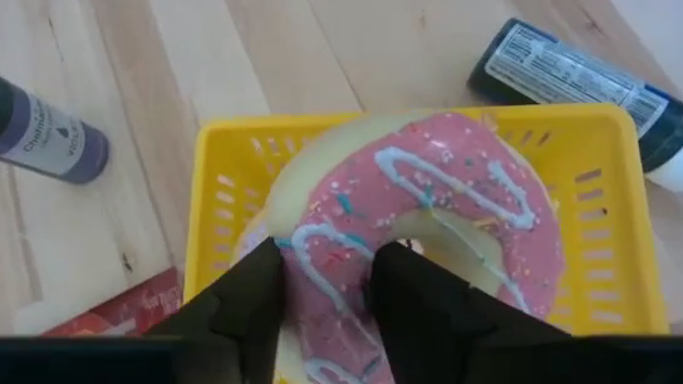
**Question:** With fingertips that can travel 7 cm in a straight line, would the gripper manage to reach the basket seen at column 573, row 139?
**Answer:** nope

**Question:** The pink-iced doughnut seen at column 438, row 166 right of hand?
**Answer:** yep

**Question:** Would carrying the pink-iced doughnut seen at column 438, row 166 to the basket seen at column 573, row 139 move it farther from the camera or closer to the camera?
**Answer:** farther

